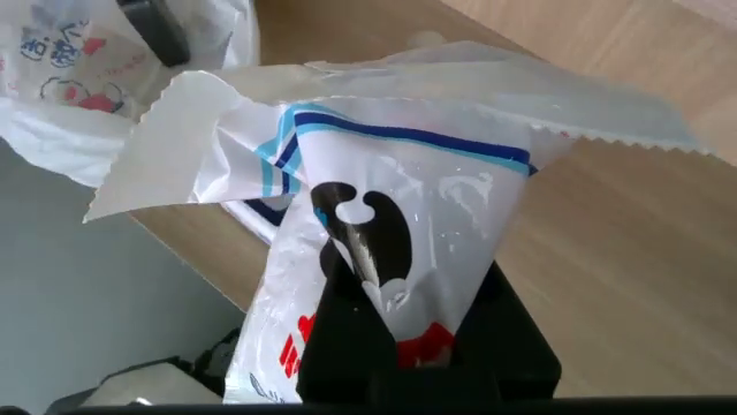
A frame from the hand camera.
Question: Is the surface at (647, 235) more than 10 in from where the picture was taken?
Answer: yep

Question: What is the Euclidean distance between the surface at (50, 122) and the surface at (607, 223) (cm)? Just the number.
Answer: 58.5

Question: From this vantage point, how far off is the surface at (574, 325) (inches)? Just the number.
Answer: 15.7

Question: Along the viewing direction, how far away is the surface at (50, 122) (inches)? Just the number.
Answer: 13.6

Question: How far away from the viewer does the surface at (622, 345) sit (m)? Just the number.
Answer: 0.392

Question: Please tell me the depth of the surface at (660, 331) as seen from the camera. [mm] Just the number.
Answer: 397

